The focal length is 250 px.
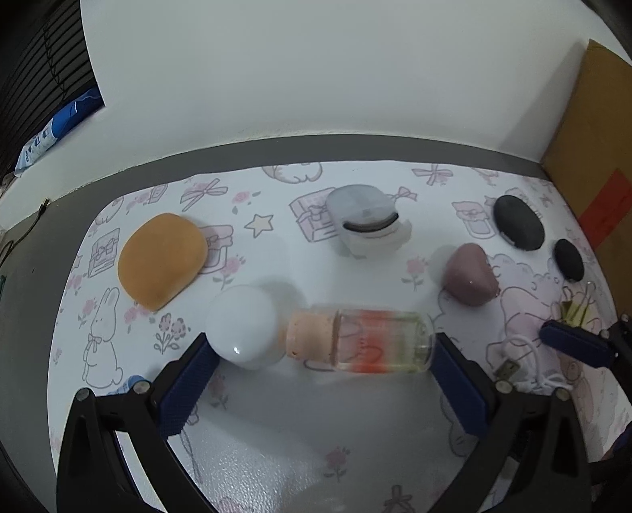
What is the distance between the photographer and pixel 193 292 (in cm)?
12.7

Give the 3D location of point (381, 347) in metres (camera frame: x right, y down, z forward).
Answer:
(0.026, 0.036, 0.090)

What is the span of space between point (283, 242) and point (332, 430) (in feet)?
0.346

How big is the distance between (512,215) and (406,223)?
3.60 inches

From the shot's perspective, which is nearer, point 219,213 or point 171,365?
point 171,365

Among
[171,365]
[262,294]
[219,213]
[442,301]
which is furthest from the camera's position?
[219,213]

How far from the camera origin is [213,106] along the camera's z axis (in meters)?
0.182

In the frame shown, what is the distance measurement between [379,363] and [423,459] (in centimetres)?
5.8

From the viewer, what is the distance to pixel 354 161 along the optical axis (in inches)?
7.48

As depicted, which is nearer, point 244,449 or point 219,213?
point 244,449

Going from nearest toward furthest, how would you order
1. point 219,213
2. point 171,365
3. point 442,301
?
point 171,365 → point 442,301 → point 219,213

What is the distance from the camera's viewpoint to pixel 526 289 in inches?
4.78

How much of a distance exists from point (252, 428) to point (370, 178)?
0.582 feet

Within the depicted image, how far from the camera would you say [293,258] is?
139 millimetres

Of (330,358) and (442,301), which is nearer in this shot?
(330,358)

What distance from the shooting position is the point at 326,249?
5.61 inches

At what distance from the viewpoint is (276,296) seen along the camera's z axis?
12.7cm

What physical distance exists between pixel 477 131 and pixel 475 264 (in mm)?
195

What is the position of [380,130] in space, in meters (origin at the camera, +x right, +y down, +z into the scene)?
(0.063, -0.126, 0.217)

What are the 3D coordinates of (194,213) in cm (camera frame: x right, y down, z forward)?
(-8.8, -3.1, 16.3)

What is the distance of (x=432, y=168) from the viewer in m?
0.187

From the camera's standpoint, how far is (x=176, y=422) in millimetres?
63

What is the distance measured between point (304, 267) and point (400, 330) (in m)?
0.064
